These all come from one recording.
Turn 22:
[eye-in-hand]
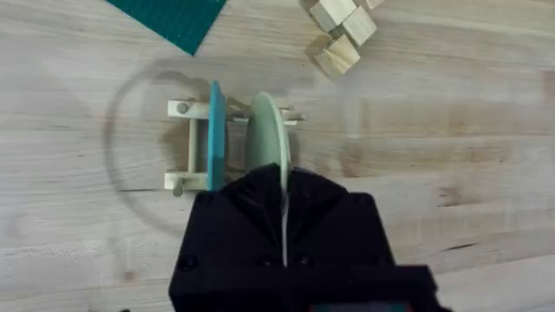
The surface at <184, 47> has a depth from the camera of 30.0 centimeters.
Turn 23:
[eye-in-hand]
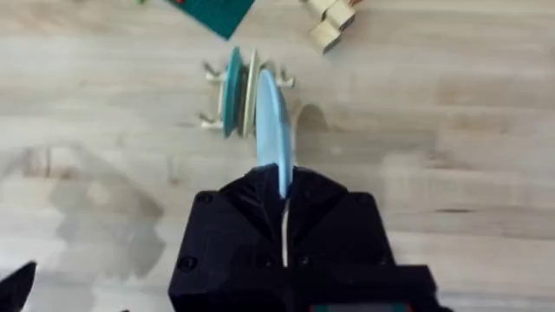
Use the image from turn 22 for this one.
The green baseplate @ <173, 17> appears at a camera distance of 29.5 centimeters.
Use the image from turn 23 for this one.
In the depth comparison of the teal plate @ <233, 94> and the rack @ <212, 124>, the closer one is the teal plate.
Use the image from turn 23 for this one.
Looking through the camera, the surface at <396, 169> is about 45.6 centimeters away.
